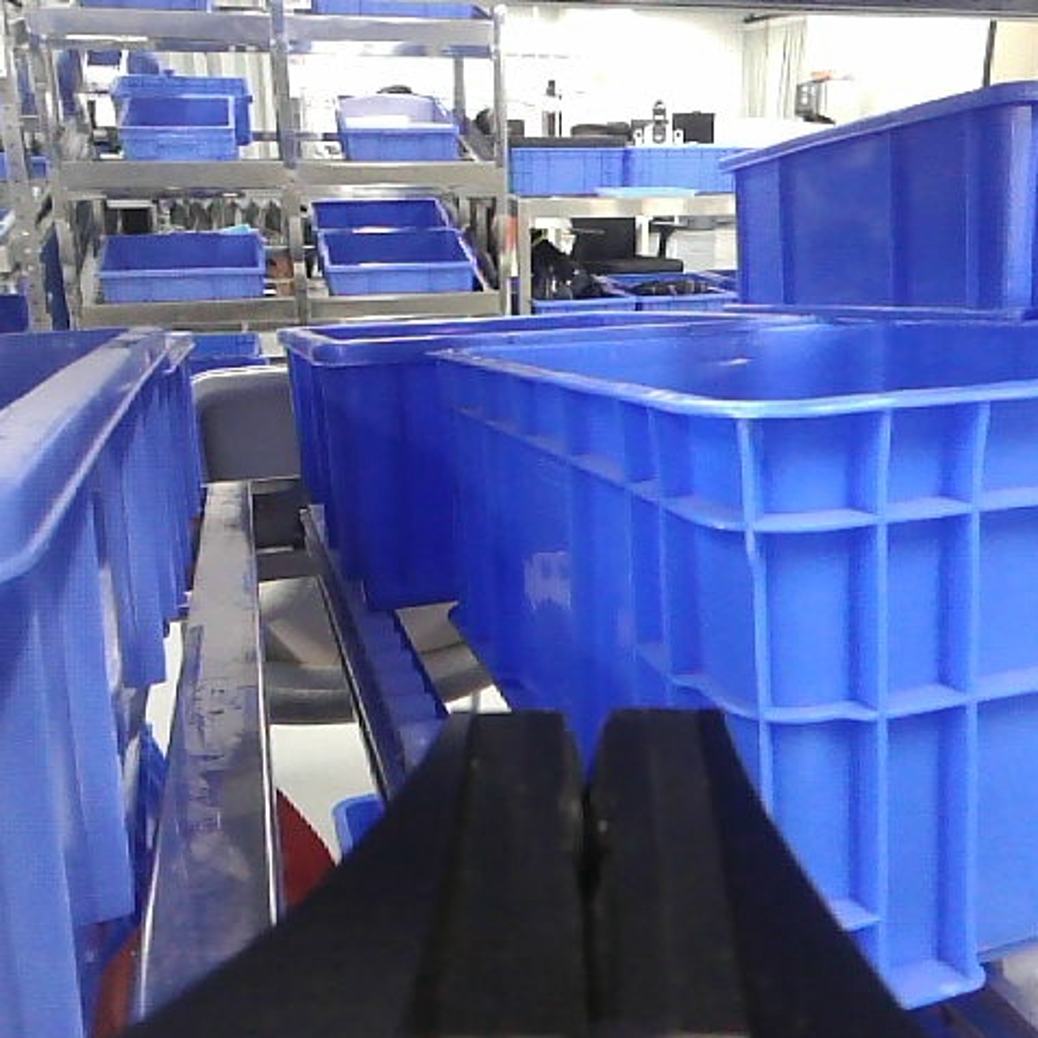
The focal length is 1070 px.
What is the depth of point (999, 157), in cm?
79.5
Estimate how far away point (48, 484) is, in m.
0.192
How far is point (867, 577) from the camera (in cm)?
25.4
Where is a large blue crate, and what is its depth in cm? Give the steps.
Pixel: (993, 196)
Endpoints: (1002, 88), (1024, 307)
Size in the image = sqrt((1024 - 1002)**2 + (307 - 88)**2) = 220 px
Actual size ~ 15.7 cm
Distance from the camera = focal length * actual size / size in the image = 1070 * 15.7 / 220 = 76.4 cm
